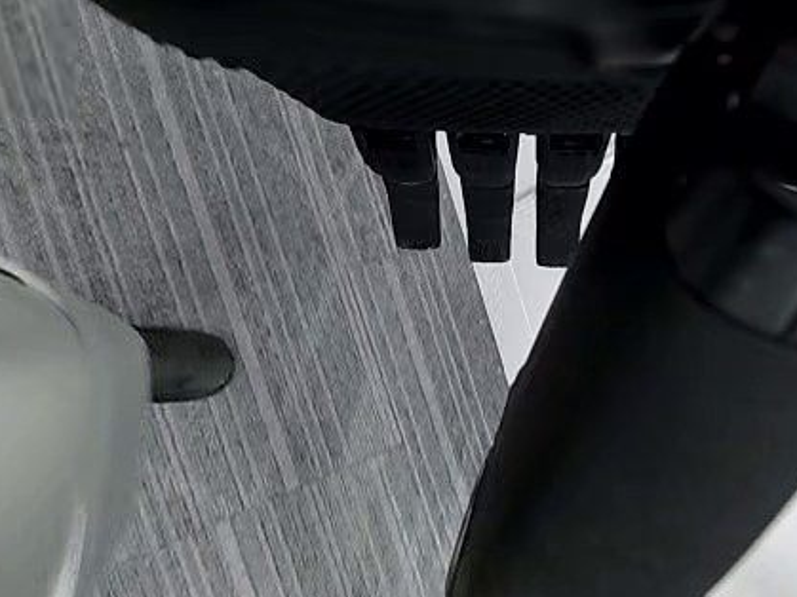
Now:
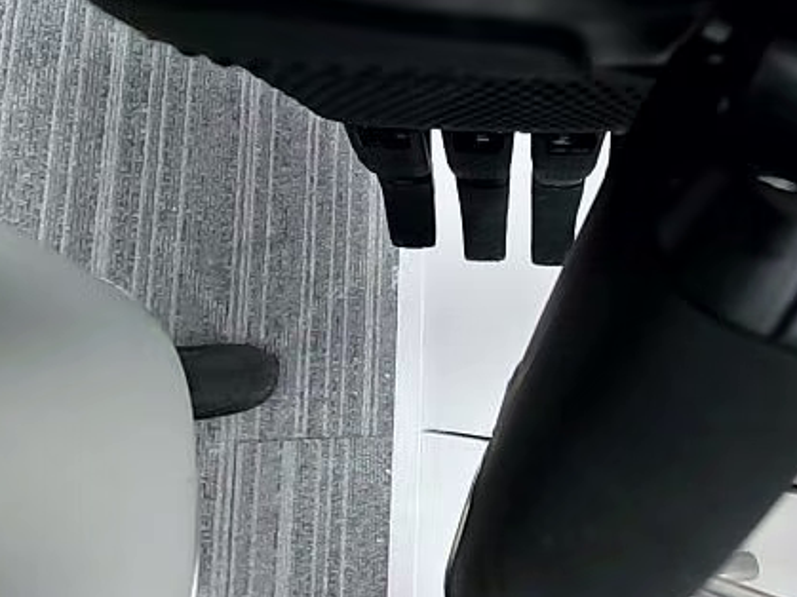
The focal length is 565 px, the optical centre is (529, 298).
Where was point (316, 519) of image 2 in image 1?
[433, 310]
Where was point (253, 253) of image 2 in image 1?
hidden
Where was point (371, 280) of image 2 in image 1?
hidden
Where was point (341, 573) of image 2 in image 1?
[465, 347]
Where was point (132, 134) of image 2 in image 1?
hidden
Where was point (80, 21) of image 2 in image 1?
out of view
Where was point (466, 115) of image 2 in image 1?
on the gripper
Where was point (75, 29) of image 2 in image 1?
out of view
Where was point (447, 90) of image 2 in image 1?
on the gripper
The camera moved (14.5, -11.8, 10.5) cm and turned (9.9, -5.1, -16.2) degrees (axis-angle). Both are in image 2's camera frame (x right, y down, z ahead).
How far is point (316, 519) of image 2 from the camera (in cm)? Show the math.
Match in image 1: (433, 310)
Lens distortion: small
Without the rotation = (433, 310) rotated by (-9.9, 5.1, 16.2) degrees = (469, 387)
Shift in x = 469 - 316 = 153 px
Pixels from centre = 469 - 529 = -60 px
Depth = (focal length * move right - pixels from centre * move ahead) / shift = (565 * 14.5 - (-60) * 10.5) / 153 = (8192.5 - (-630)) / 153 = 8822.5 / 153 = 57.7 cm
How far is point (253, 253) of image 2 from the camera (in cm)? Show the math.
Match in image 1: hidden, so can't triangulate
Depth: about 58.1 cm
